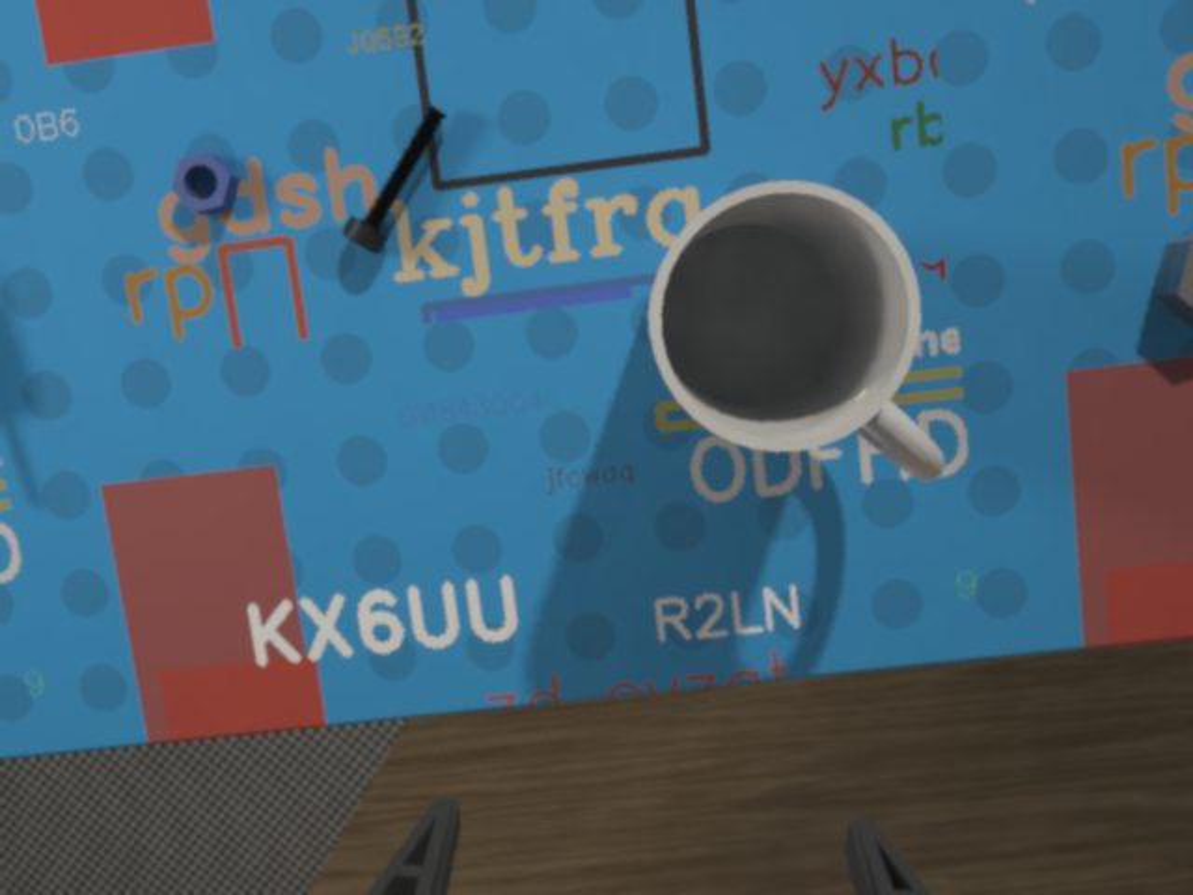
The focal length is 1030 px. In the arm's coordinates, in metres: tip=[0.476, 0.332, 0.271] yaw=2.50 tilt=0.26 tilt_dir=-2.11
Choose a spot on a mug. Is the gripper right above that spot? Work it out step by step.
Mug: pixel (791, 323)
Spot straight below the gripper: (646, 525)
Error right in the image ≈ 0.048 m
Error up in the image ≈ 0.078 m
Image right, in the arm's axes = (cos(yaw), sin(yaw)) = (cos(2.50), sin(2.50)) = (-0.801, 0.598)
Image up, in the arm's axes = (-sin(yaw), cos(yaw)) = (-0.598, -0.801)
Move = error right × image right + error up × image up = 0.048 × (-0.801, 0.598) + 0.078 × (-0.598, -0.801) = (-0.085, -0.034) m
Goal = tip + move = (0.476, 0.332) + (-0.085, -0.034) = (0.391, 0.298) m
Length of the move = √((-0.085)² + (-0.034)²) = 0.092 m
Lined up (within 0.02 m)? 0.092 ≥ 0.02, so no
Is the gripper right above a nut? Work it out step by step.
Nut: pixel (191, 174)
Spot straight below the gripper: (646, 525)
Error right in the image ≈ -0.172 m
Error up in the image ≈ 0.123 m
Image right, in the arm's axes = (cos(yaw), sin(yaw)) = (cos(2.50), sin(2.50)) = (-0.801, 0.598)
Image up, in the arm's axes = (-sin(yaw), cos(yaw)) = (-0.598, -0.801)
Move = error right × image right + error up × image up = -0.172 × (-0.801, 0.598) + 0.123 × (-0.598, -0.801) = (0.064, -0.201) m
Goal = tip + move = (0.476, 0.332) + (0.064, -0.201) = (0.540, 0.131) m
Length of the move = √(0.064² + (-0.201)²) = 0.211 m
Lined up (within 0.02 m)? 0.211 ≥ 0.02, so no
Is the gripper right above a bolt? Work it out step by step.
Bolt: pixel (383, 204)
Spot straight below the gripper: (646, 525)
Error right in the image ≈ -0.100 m
Error up in the image ≈ 0.114 m
Image right, in the arm's axes = (cos(yaw), sin(yaw)) = (cos(2.50), sin(2.50)) = (-0.801, 0.598)
Image up, in the arm's axes = (-sin(yaw), cos(yaw)) = (-0.598, -0.801)
Move = error right × image right + error up × image up = -0.100 × (-0.801, 0.598) + 0.114 × (-0.598, -0.801) = (0.012, -0.151) m
Goal = tip + move = (0.476, 0.332) + (0.012, -0.151) = (0.488, 0.181) m
Length of the move = √(0.012² + (-0.151)²) = 0.151 m
Lined up (within 0.02 m)? 0.151 ≥ 0.02, so no
